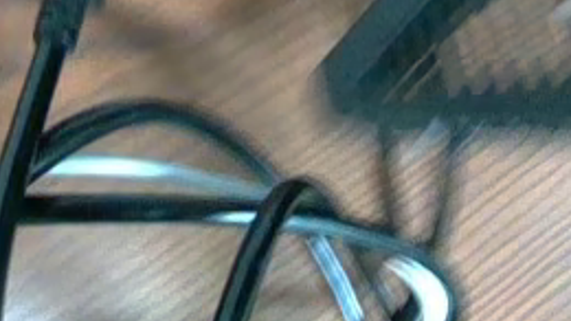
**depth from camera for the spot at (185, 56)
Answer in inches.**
I'd say 7.9 inches.

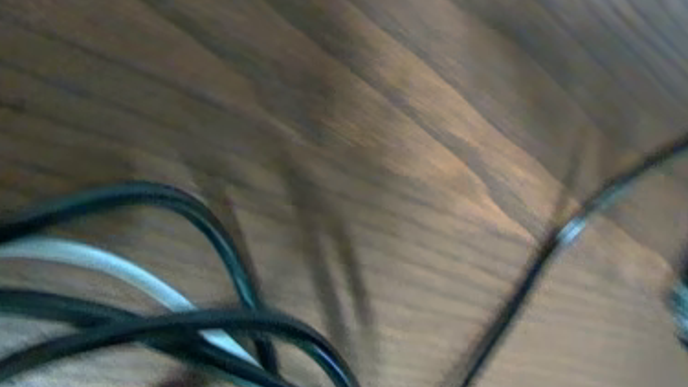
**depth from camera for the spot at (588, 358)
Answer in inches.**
I'd say 9.6 inches.

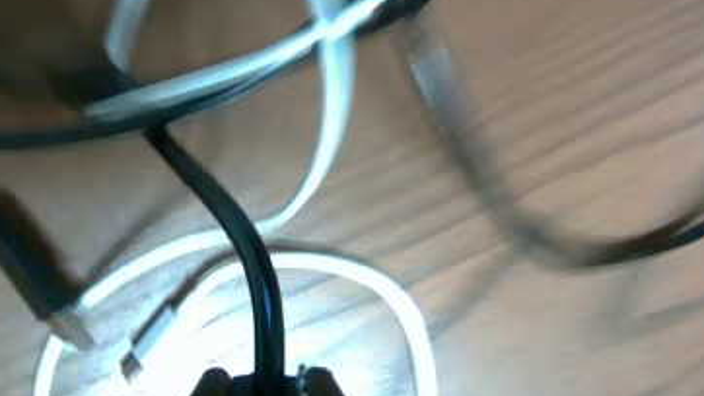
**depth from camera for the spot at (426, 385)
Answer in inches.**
I'd say 8.6 inches.

